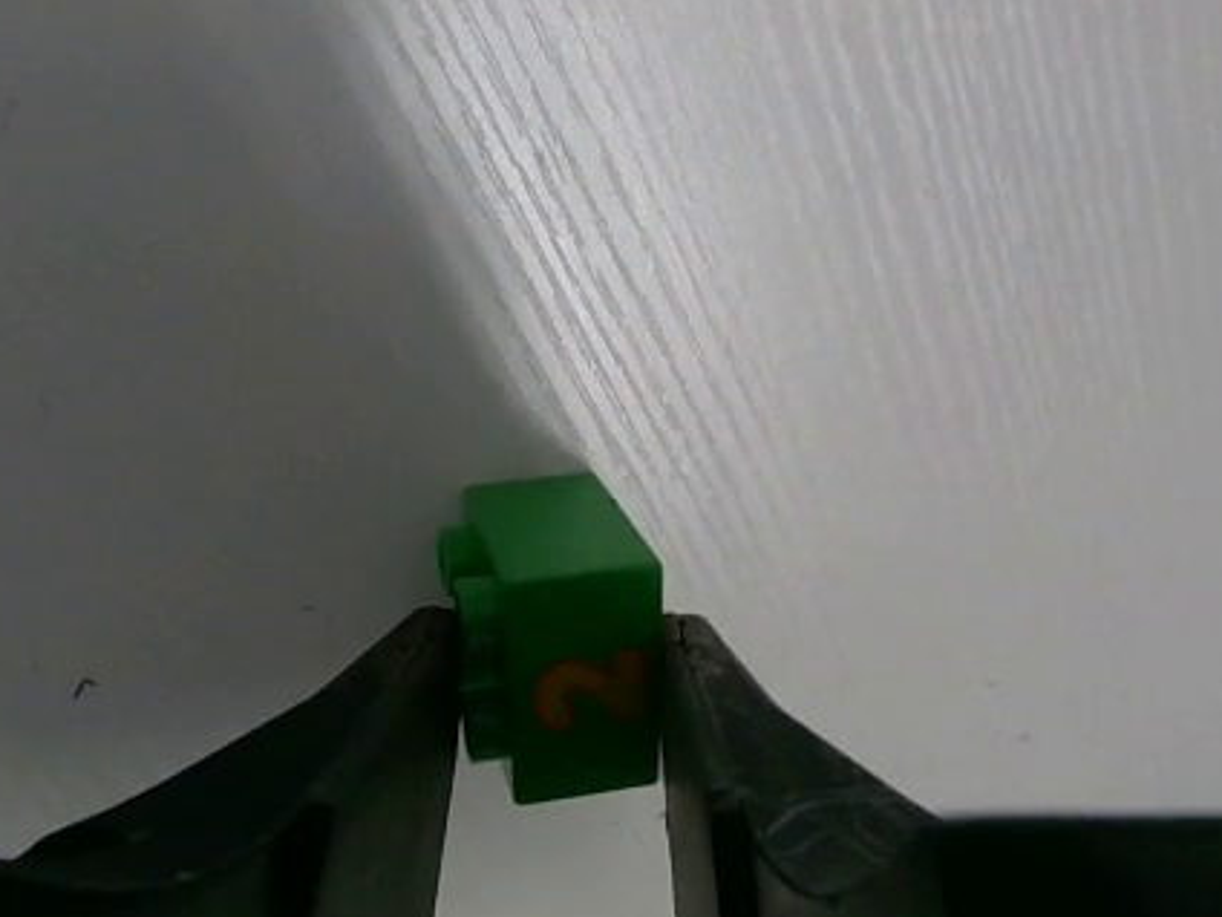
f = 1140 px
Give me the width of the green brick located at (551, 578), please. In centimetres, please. 2.4 centimetres
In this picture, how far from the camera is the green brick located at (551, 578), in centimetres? 13.1 centimetres
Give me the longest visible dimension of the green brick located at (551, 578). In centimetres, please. 4.2 centimetres
